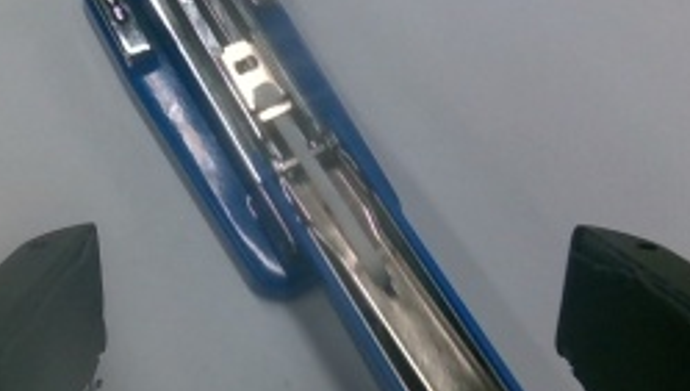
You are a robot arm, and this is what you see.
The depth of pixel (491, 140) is 0.200 m.
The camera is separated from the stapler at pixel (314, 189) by 0.149 m.
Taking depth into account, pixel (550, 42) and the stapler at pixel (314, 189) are 0.116 m apart.
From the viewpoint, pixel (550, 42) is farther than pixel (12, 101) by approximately 0.033 m.
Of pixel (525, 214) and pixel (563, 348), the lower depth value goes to pixel (563, 348).
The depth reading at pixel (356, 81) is 0.203 m.
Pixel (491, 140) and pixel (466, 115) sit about 0.011 m from each other.
